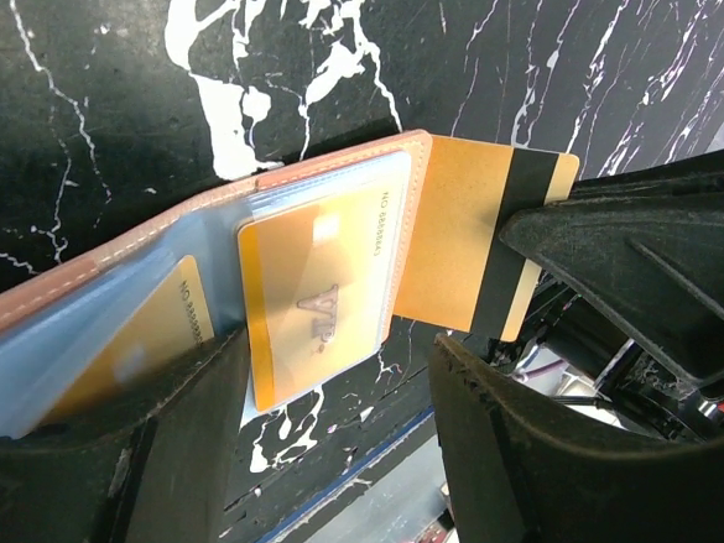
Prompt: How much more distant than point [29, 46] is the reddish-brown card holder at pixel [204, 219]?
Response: 1.4 inches.

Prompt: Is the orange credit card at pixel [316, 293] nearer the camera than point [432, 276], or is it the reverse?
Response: The orange credit card at pixel [316, 293].

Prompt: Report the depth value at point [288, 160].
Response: 5.0 inches.

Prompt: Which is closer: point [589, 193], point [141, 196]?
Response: Point [141, 196].

